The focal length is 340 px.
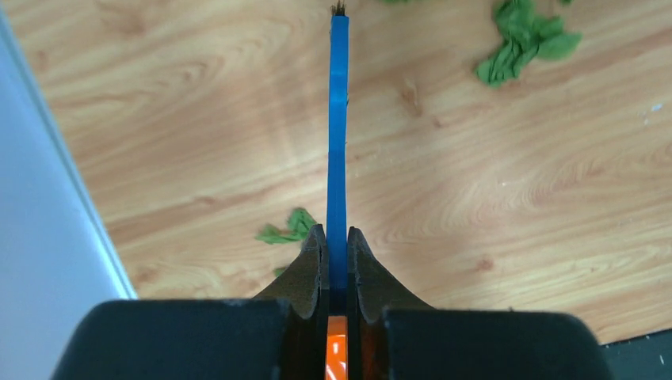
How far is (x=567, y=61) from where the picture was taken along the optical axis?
11.35 inches

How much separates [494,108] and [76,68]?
382 mm

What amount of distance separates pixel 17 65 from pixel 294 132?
268 mm

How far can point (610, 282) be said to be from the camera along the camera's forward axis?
32.2 centimetres

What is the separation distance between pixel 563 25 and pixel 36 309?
1.752ft

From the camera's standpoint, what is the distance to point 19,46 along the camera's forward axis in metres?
0.31

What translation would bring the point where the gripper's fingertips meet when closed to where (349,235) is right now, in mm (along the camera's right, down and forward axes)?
(4, -2, -22)

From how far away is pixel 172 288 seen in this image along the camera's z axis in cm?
34.9

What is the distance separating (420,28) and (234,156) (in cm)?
20.0

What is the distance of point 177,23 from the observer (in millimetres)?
300

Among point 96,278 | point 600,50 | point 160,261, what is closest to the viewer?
point 600,50

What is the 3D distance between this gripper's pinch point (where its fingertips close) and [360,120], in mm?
180

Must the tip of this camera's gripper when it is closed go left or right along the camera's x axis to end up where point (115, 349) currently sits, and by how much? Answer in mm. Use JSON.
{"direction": "left", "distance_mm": 19}

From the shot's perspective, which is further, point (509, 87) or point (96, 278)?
point (96, 278)

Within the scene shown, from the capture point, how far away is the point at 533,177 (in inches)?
12.15

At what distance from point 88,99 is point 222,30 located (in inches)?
5.69

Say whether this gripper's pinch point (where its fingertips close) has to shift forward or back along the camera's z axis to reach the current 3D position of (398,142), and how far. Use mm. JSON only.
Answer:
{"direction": "forward", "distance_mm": 160}

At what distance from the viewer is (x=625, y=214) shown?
310 mm

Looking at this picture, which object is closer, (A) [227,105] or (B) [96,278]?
(A) [227,105]

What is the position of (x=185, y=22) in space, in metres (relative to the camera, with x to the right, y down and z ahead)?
(-0.138, -0.151, 0.300)

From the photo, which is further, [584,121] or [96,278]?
[96,278]

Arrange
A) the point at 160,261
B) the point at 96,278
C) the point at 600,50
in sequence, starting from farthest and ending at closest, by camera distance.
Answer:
the point at 96,278, the point at 160,261, the point at 600,50

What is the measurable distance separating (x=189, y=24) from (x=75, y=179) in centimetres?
20.7

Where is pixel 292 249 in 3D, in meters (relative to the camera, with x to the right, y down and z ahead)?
(-0.049, 0.055, 0.334)

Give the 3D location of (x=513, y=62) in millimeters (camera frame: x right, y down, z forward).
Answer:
(144, -110, 285)

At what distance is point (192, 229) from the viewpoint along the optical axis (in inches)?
13.23

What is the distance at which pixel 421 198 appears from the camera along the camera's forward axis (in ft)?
1.04
